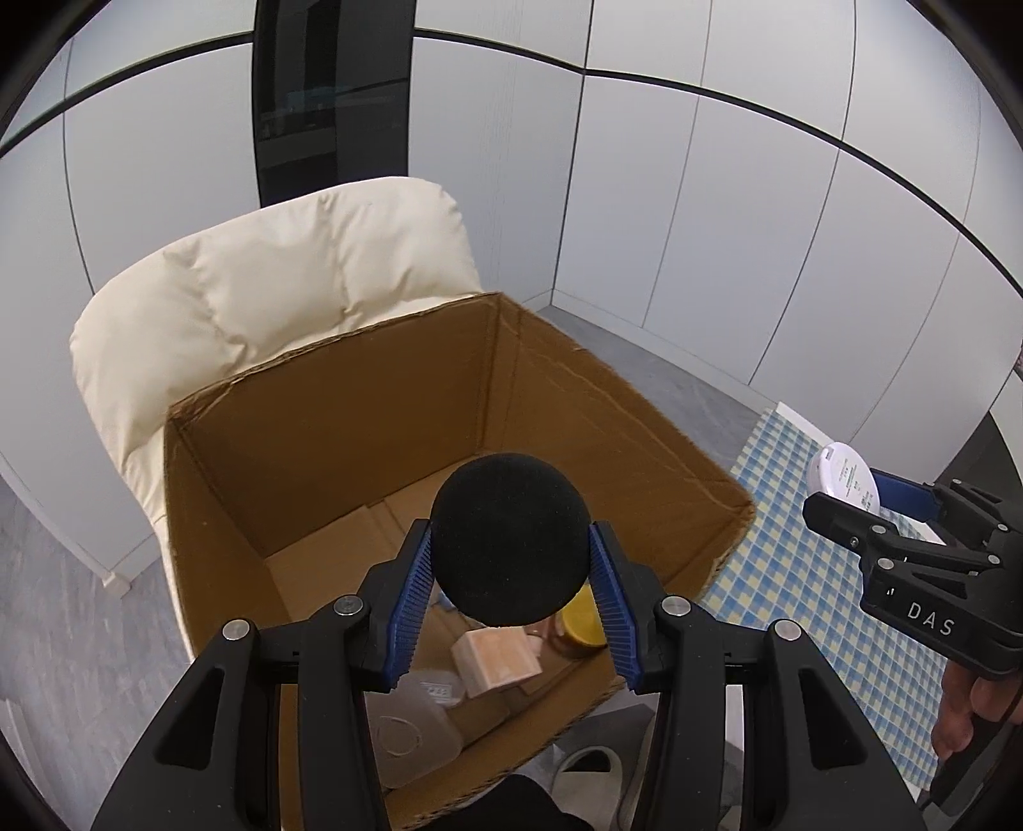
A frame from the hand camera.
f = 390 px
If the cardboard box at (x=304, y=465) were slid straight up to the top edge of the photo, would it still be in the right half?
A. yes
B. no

B

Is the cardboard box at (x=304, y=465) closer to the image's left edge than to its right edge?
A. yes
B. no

A

